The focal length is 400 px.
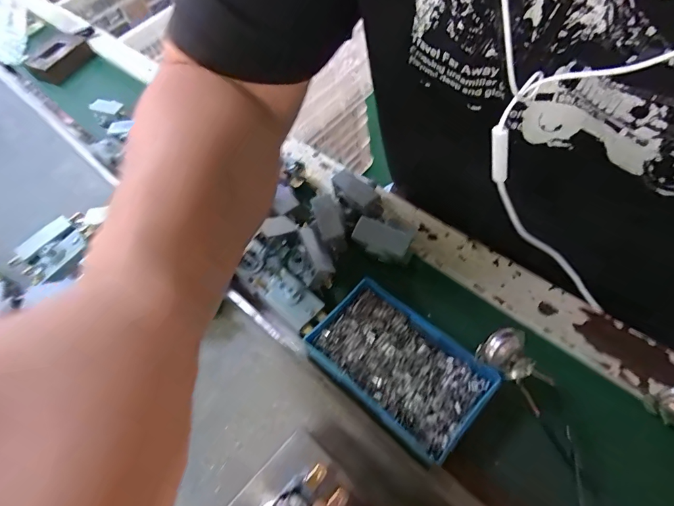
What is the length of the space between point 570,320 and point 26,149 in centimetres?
56.4

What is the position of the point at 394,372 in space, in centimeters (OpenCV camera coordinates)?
(4.0, 8.3, 28.0)

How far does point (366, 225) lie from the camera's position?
0.328 metres

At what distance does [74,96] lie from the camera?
0.580 m

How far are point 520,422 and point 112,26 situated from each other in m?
1.393

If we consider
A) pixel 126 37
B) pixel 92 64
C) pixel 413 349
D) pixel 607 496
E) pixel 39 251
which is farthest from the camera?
pixel 126 37

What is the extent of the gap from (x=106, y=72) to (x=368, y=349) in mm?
603

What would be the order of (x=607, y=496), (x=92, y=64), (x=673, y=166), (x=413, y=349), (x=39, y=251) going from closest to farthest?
(x=673, y=166) < (x=607, y=496) < (x=413, y=349) < (x=39, y=251) < (x=92, y=64)

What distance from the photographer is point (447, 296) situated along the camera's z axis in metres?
0.333

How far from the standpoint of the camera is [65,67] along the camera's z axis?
1.875 feet

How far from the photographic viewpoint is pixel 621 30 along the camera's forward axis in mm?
172

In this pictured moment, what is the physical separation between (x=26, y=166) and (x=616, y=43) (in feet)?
1.719

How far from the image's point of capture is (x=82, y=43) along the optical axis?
1.902 feet

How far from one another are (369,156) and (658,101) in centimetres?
113.6

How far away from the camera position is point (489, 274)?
1.032ft

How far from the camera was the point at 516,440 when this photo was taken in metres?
0.264

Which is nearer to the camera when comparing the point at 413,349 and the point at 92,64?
the point at 413,349

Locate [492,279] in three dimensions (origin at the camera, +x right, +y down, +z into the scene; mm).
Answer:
(120, 21, 312)

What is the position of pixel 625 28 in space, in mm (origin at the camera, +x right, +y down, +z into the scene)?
(120, -94, 170)

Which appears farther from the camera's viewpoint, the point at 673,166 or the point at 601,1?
the point at 673,166

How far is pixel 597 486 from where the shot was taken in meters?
0.226

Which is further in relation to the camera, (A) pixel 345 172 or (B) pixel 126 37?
(B) pixel 126 37

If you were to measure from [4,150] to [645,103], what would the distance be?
58.2 cm
